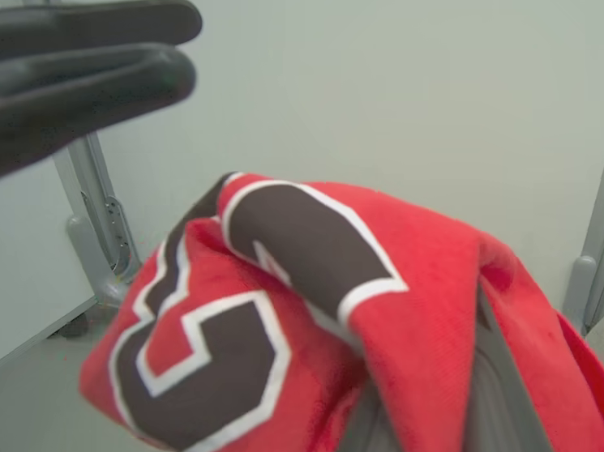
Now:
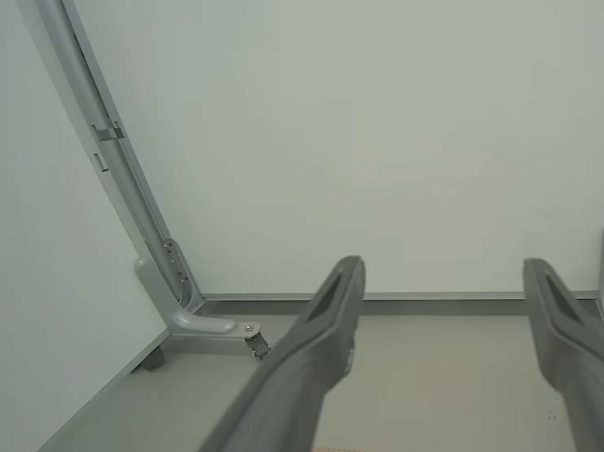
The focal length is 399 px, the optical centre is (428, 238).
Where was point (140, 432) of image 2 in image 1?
[45, 407]
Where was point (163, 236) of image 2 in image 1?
[106, 194]
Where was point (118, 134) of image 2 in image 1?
hidden
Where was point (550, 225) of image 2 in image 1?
[520, 250]
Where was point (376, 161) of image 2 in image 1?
[351, 154]
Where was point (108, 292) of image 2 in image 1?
[30, 249]
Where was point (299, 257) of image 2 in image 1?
hidden
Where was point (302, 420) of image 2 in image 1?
on the gripper
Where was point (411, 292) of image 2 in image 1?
hidden
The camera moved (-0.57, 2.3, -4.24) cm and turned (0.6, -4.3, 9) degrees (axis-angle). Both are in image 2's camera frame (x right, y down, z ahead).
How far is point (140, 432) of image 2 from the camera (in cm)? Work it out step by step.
Match in image 1: (45, 407)
Lens distortion: too large to triangulate
Estimated depth ≈ 73.5 cm
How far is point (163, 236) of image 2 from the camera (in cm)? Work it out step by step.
Match in image 1: (106, 194)
Lens distortion: too large to triangulate
Estimated depth ≈ 90.7 cm
